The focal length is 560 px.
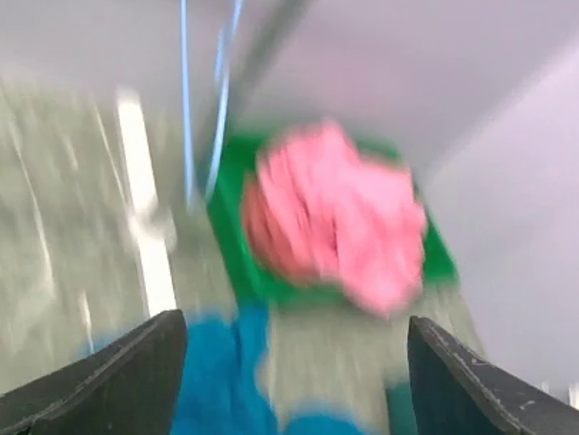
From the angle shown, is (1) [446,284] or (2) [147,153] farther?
(1) [446,284]

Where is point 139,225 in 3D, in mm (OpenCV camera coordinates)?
(-160, 9, 608)

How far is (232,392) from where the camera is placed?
1.756 ft

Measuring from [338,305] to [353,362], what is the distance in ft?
0.266

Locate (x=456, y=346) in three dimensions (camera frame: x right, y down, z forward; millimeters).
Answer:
(35, 27, 114)

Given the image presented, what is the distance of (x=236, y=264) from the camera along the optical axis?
0.647 m

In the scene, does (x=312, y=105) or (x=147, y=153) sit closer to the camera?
(x=147, y=153)

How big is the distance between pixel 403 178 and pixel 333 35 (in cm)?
22.8

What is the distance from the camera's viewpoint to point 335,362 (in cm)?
68.6

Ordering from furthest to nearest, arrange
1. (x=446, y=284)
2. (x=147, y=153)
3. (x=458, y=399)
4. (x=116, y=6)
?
(x=446, y=284)
(x=147, y=153)
(x=116, y=6)
(x=458, y=399)

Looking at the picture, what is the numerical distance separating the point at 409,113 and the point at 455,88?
78 millimetres

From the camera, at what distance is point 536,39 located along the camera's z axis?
0.803 metres

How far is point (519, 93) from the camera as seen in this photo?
893 millimetres

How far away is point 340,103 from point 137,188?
13.09 inches

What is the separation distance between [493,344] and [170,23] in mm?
668

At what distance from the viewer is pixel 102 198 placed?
645 mm

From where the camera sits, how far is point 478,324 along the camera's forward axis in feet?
2.954

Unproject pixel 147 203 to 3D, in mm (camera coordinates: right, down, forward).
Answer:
(-160, -14, 648)

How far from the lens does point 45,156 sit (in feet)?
2.091

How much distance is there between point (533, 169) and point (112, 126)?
2.042ft

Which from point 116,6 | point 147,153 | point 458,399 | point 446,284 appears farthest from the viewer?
point 446,284

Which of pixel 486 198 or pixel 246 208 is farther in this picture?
pixel 486 198

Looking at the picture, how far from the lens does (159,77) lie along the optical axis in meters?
0.727
